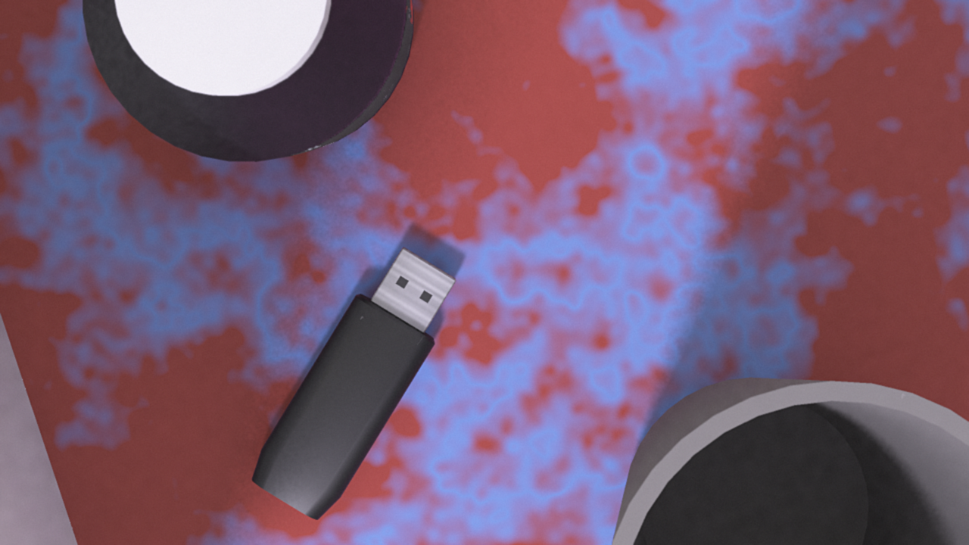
Measure the surface at (16, 502) to the USB stick at (353, 387), straight line. Give it in meters. Leave out the unit.

0.069

Depth reading at the USB stick at (353, 387)? Give it in meters. Leave out the unit.

0.500

Check: the surface at (147, 119) nearer than 0.5 m to camera?

Yes.

Give me the depth of the surface at (727, 165). Give it in meters. Leave out the unit.

0.508

I need to know: is the surface at (16, 502) over 1 m from the camera?

No.

what depth is the surface at (183, 334) at
Give it in meters. Leave out the unit.

0.509

Is the surface at (263, 105) in excess of 0.3 m from the lens?

Yes.

how far apart the surface at (653, 398) and the surface at (67, 288)
Give it in meters. Leave out the unit.

0.115

